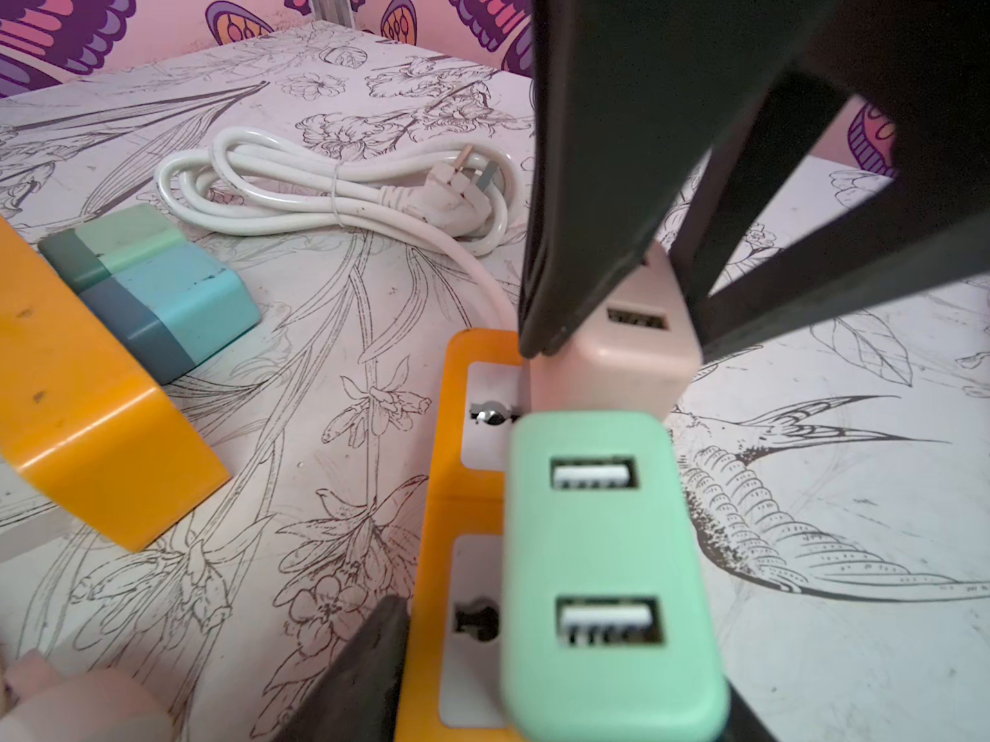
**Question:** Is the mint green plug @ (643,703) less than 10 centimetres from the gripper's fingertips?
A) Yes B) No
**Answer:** A) Yes

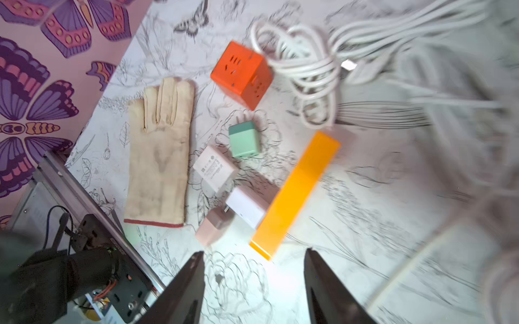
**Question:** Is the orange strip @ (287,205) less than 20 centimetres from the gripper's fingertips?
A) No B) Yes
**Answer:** B) Yes

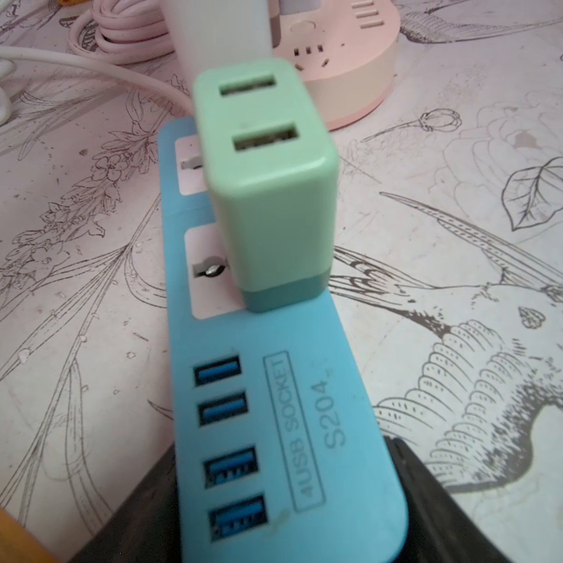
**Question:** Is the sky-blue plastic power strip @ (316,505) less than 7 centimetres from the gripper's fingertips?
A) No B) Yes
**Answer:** B) Yes

